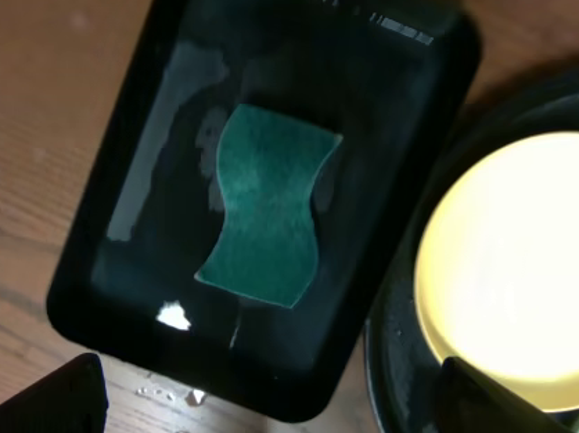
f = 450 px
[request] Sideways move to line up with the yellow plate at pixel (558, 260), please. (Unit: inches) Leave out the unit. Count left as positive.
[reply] -7.9
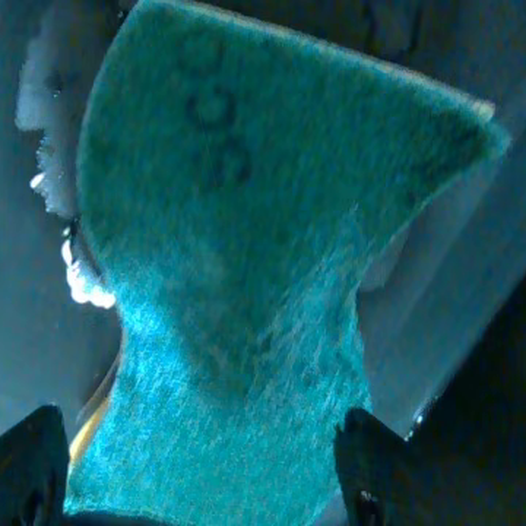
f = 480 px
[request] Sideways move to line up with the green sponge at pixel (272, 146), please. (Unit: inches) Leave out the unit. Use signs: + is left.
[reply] -0.5
